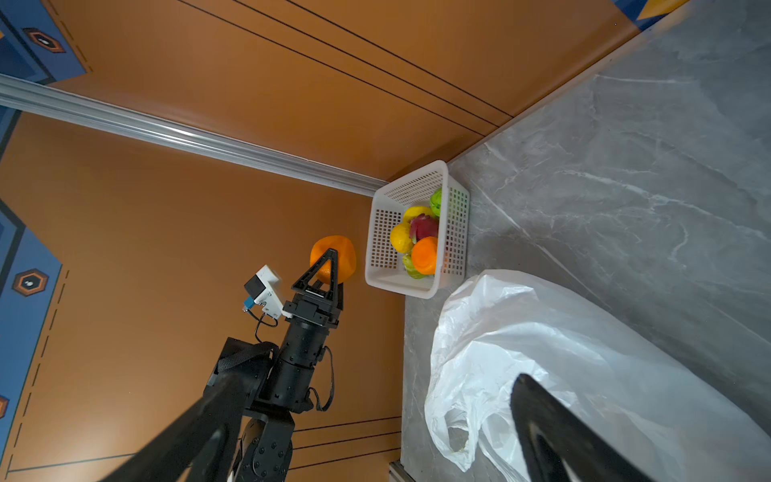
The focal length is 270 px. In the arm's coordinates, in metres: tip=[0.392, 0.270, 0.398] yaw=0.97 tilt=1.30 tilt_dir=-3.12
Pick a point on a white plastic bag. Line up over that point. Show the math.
White plastic bag: pixel (518, 325)
Where the gripper would land: (750, 371)
Offset right in the image: about -0.120 m
Offset up in the image: about 0.045 m
Image right, in the arm's axes = (cos(yaw), sin(yaw)) = (cos(0.97), sin(0.97)) = (0.565, 0.825)
Image up, in the arm's axes = (-sin(yaw), cos(yaw)) = (-0.825, 0.565)
Move = offset right * image right + offset up * image up = -0.120 * (0.565, 0.825) + 0.045 * (-0.825, 0.565) = (-0.105, -0.074) m
New position = tip + move = (0.392, 0.270) + (-0.105, -0.074) = (0.287, 0.196) m
Length of the move = sqrt((-0.105)^2 + (-0.074)^2) = 0.128 m
Lined up to begin with (within 0.02 m)? 0.128 >= 0.02, so no
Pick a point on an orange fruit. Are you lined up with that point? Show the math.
Orange fruit: pixel (338, 243)
Where the gripper would land: (750, 371)
Offset right in the image: about -0.295 m
Offset up in the image: about 0.178 m
Image right, in the arm's axes = (cos(yaw), sin(yaw)) = (cos(0.97), sin(0.97)) = (0.565, 0.825)
Image up, in the arm's axes = (-sin(yaw), cos(yaw)) = (-0.825, 0.565)
Move = offset right * image right + offset up * image up = -0.295 * (0.565, 0.825) + 0.178 * (-0.825, 0.565) = (-0.314, -0.143) m
New position = tip + move = (0.392, 0.270) + (-0.314, -0.143) = (0.078, 0.127) m
Length of the move = sqrt((-0.314)^2 + (-0.143)^2) = 0.345 m
Lined up (within 0.02 m)? 0.345 >= 0.02, so no
